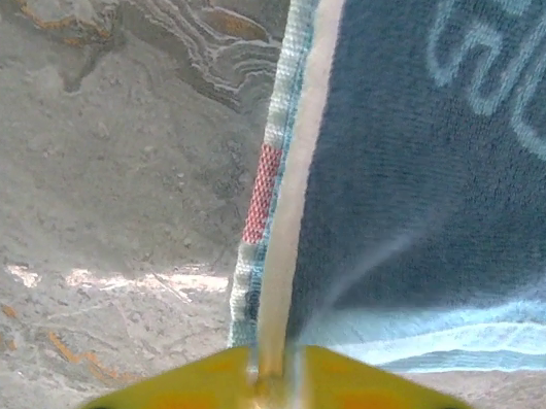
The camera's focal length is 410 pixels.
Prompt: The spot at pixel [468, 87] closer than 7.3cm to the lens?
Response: no

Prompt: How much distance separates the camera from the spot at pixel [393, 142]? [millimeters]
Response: 114mm

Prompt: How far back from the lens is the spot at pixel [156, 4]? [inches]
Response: 3.7in

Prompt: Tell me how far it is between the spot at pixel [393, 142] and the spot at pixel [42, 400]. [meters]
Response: 0.128m

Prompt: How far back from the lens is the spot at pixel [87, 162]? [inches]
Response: 4.0in

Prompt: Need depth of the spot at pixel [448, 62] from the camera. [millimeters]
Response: 109mm

